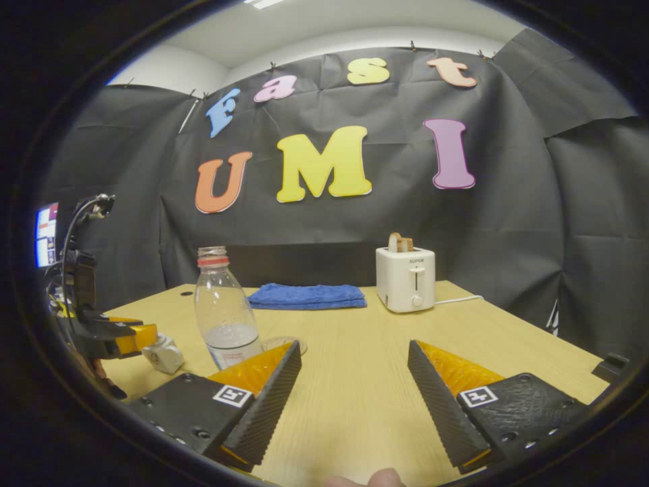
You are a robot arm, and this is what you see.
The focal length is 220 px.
Prompt: Find out if the spot at pixel (184, 167) is farther than 230 cm from the camera
Response: no

Prompt: Depth of the spot at pixel (474, 181) from the viewer? Measure in centimeters. Roughly is fine.
Response: 59 cm

Prompt: Let me know the depth of the spot at pixel (479, 305). Measure in centimeters. Roughly is fine.
Response: 44 cm

Prompt: When you look at this picture and think about how far things are from the camera, which would you say is nearer, the spot at pixel (230, 136) or the spot at pixel (261, 360)?
Response: the spot at pixel (261, 360)

Prompt: Estimate the true distance between the spot at pixel (510, 112) and the spot at pixel (261, 360). Measure in centimeters. Roughly is fine.
Response: 115 cm

Prompt: Quick sanity check: the spot at pixel (510, 112) more than 26 cm out from the camera?
Response: yes

